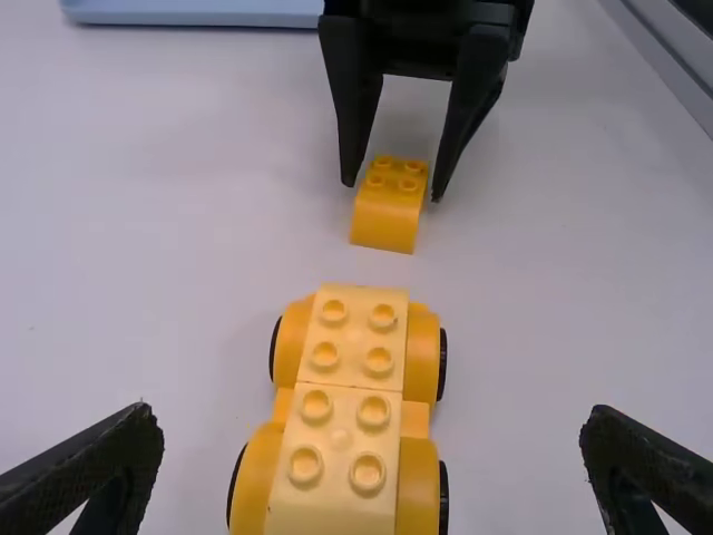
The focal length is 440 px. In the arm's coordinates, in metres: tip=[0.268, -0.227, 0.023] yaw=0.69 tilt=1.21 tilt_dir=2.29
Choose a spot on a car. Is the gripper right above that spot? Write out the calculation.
Car: at (352, 390)
Going straight down, the gripper lands at: (373, 465)
Offset right in the image ≈ -0.006 m
Offset up in the image ≈ 0.021 m
Image right, in the arm's axes = (cos(yaw), sin(yaw)) = (cos(0.69), sin(0.69)) = (0.771, 0.637)
Image up, in the arm's axes = (-sin(yaw), cos(yaw)) = (-0.637, 0.771)
Move = offset right × image right + offset up × image up = -0.006 × (0.771, 0.637) + 0.021 × (-0.637, 0.771) = (-0.018, 0.012) m
Target = tip + move = (0.268, -0.227) + (-0.018, 0.012) = (0.250, -0.215) m
Length of the move = √((-0.018)² + 0.012²) = 0.022 m
Lined up (within 0.02 m)? 0.022 ≥ 0.02, so no
